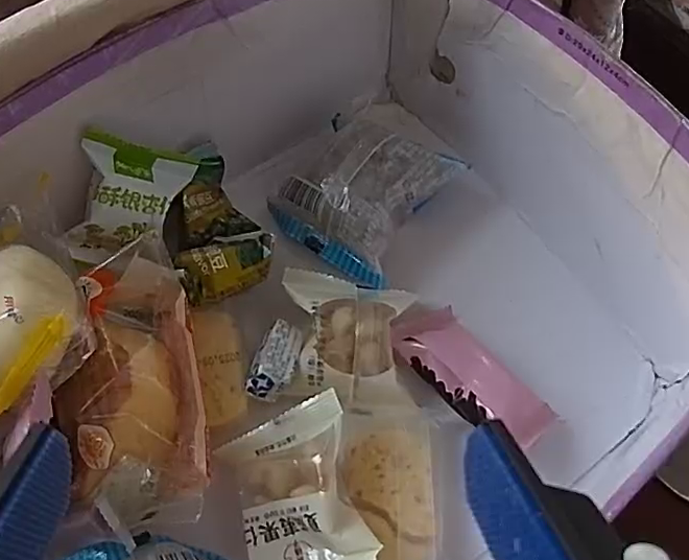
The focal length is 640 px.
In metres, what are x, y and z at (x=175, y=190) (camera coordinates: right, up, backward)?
(-0.081, 0.043, -0.302)

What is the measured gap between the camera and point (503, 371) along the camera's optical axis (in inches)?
10.66

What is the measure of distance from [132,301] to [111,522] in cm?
9.4

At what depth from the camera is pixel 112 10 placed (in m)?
0.241

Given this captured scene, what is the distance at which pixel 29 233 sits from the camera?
250mm

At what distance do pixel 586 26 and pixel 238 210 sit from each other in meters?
0.625

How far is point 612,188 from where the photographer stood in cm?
27.3

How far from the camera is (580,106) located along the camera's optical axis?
26.6 centimetres

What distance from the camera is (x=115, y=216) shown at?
28.6 cm

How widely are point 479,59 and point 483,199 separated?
77mm

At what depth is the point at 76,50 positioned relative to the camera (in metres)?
0.244

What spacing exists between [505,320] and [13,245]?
230mm

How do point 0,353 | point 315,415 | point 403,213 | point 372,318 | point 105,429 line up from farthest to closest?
point 403,213
point 372,318
point 315,415
point 105,429
point 0,353

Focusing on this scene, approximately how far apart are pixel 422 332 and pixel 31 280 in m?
0.169

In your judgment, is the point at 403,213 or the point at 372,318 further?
the point at 403,213

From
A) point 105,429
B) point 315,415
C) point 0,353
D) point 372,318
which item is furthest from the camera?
point 372,318

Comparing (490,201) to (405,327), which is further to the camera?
(490,201)

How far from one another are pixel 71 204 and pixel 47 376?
100 mm

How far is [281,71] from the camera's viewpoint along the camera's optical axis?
32.1 centimetres

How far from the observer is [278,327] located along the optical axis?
0.292 m

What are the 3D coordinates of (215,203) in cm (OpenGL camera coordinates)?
(-6.6, 3.9, -32.4)

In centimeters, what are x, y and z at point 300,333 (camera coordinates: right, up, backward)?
(-2.0, -2.4, -28.9)

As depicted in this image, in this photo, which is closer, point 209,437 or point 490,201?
point 209,437
